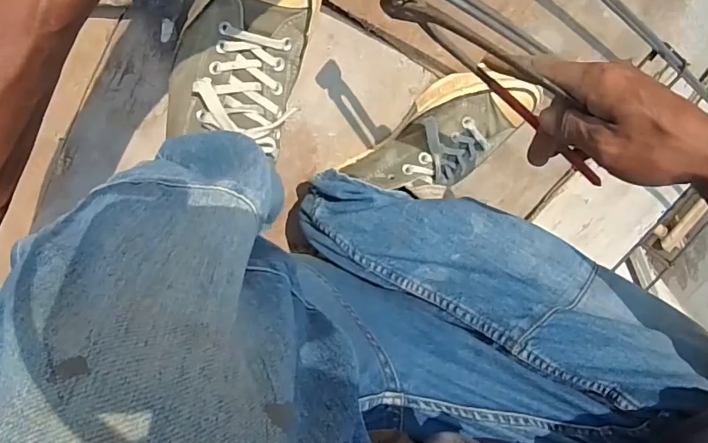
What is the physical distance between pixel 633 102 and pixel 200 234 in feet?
0.784

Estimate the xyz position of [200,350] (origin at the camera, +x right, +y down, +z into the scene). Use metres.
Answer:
(-0.034, 0.030, 0.112)

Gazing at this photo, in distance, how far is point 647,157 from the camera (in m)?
0.262

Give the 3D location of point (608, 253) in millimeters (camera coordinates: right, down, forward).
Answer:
(414, 66, 790)

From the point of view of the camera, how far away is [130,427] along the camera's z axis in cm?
8.8

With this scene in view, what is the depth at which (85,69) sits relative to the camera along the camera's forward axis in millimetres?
406

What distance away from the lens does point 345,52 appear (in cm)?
45.3

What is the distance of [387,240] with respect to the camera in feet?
1.472

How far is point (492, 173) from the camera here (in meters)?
0.605

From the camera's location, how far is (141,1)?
1.189ft

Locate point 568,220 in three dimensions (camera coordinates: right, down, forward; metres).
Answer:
(0.310, 0.007, 0.718)

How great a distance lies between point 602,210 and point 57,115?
712 millimetres

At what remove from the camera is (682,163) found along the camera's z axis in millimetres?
253

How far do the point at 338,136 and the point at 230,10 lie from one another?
19.1 centimetres

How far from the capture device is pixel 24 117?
0.204 m

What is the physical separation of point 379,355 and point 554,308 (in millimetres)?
137
